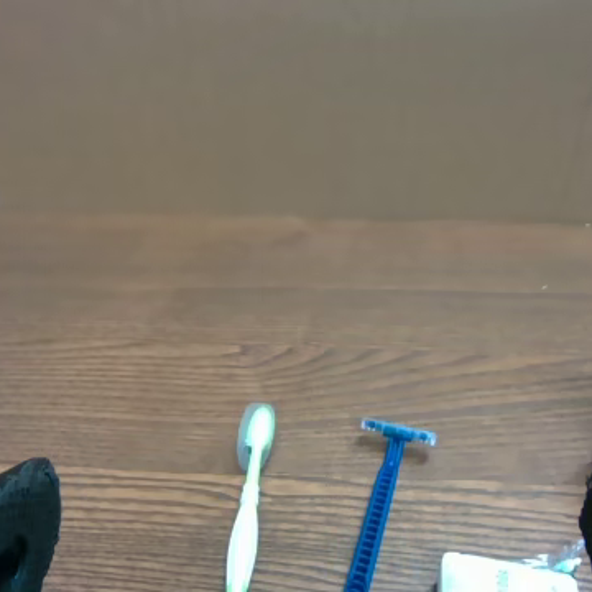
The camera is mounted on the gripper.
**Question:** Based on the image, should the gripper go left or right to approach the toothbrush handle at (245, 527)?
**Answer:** left

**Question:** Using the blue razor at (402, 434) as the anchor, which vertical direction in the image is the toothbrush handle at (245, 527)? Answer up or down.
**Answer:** down

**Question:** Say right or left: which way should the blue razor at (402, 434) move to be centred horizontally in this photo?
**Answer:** left

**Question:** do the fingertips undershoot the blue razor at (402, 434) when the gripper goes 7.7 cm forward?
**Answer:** yep

